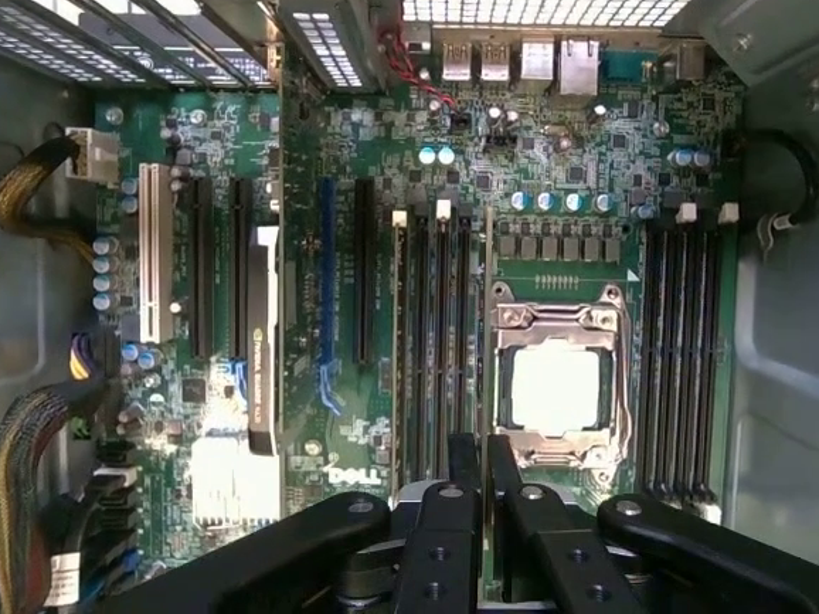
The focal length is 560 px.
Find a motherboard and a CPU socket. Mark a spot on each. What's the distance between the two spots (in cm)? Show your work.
Motherboard: at (342, 281), depth ≈ 28.0 cm
CPU socket: at (561, 411), depth ≈ 27.7 cm
Offset in the image plane ≈ 12.7 cm
Depth offset = 28.0 − 27.7 = 0.3 cm
Distance = √(offset in the image plane² + depth offset²) = √(12.7² + 0.3²) = 12.7 cm
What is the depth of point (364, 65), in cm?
23.4
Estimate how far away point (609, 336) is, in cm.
27.6
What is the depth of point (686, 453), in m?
0.283
